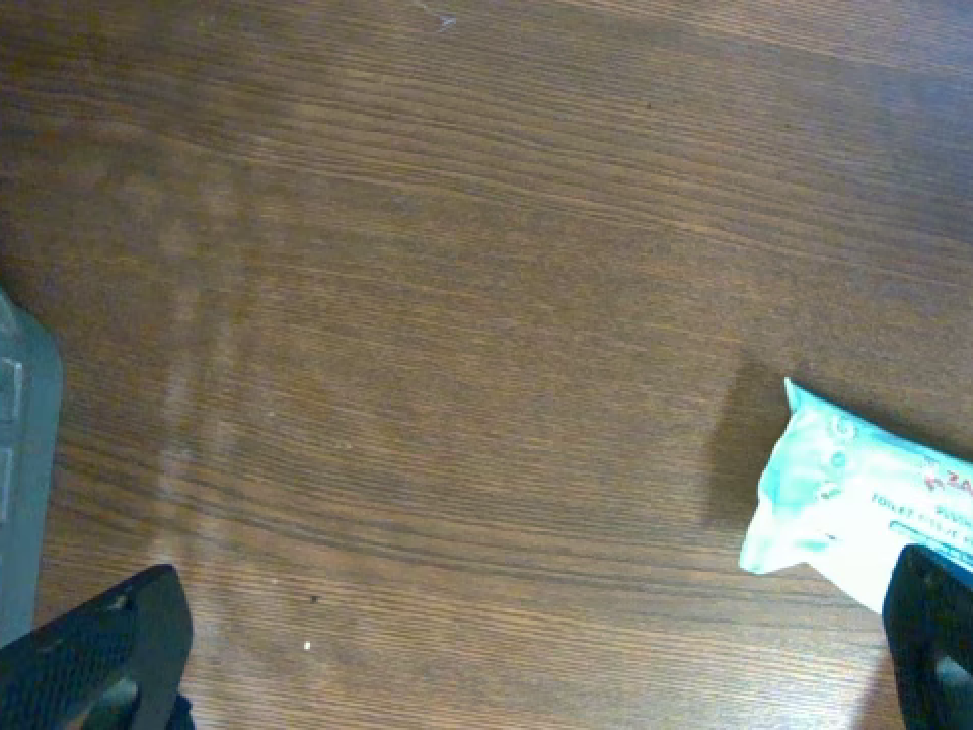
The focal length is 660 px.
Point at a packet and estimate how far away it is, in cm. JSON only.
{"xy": [866, 493], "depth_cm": 26.3}
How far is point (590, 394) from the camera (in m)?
0.295
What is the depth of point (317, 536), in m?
0.281
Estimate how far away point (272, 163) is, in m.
0.299
